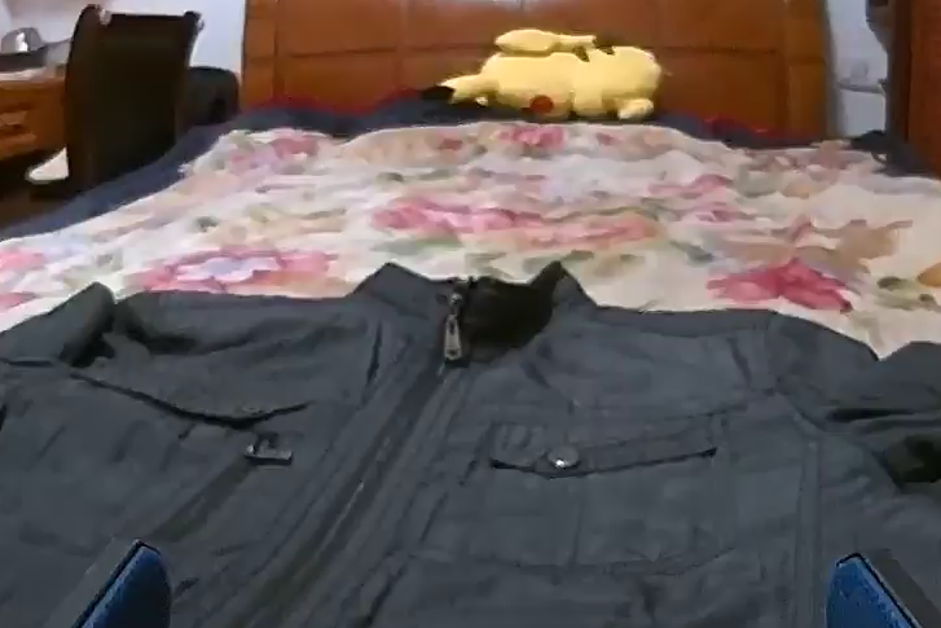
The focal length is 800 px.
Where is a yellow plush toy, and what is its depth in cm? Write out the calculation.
Position in the image: (558, 77)
Edge pixels: (483, 67), (657, 85)
Apparent span = √((657 − 483)² + (85 − 67)²) = 175 px
True span ≈ 37.3 cm
Depth = focal length × true span / apparent span = 800 × 37.3 / 175 = 170.5 cm
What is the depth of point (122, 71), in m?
1.340
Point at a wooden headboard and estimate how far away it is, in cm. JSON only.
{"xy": [364, 23], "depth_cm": 185.2}
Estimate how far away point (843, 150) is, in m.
1.519
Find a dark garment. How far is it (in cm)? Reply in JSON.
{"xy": [501, 556], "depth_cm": 29.5}
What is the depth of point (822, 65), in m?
1.780
